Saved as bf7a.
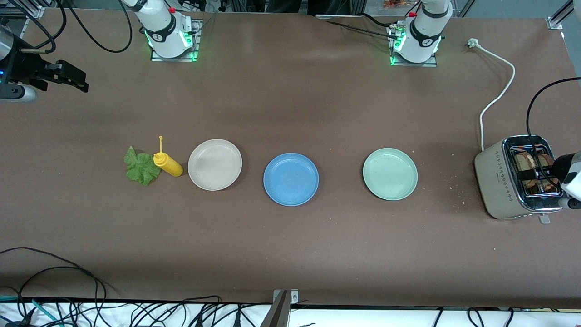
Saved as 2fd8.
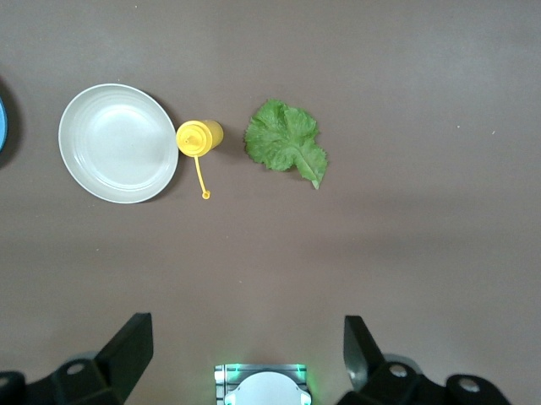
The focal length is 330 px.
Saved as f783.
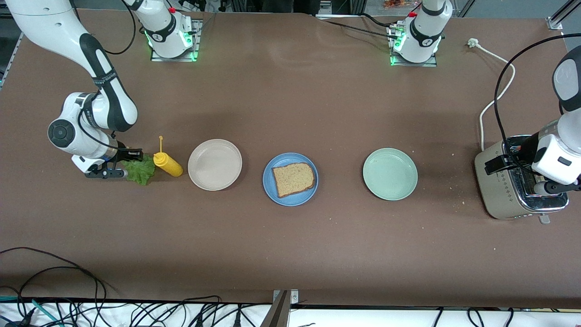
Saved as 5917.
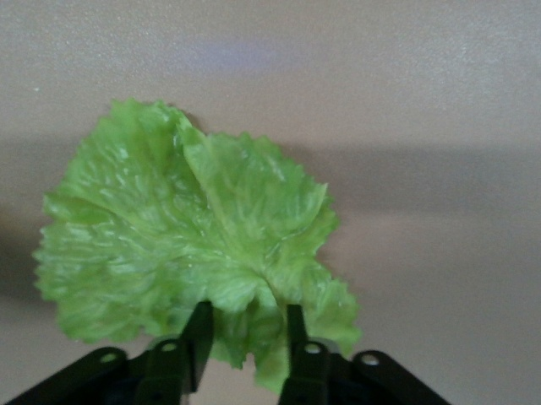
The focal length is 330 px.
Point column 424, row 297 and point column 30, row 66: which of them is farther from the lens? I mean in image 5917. point column 424, row 297
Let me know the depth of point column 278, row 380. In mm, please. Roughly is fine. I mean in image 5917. 142 mm
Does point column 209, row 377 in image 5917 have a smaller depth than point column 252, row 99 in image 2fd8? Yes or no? yes
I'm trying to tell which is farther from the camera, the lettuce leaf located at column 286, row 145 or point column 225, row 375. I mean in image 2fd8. point column 225, row 375
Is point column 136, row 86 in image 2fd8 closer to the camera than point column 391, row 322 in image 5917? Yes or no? no
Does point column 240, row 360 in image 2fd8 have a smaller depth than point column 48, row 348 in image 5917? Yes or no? no
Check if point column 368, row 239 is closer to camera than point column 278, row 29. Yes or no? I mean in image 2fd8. no
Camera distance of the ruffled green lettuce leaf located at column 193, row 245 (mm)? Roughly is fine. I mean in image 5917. 137 mm
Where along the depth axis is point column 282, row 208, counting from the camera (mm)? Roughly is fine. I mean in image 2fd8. 600 mm
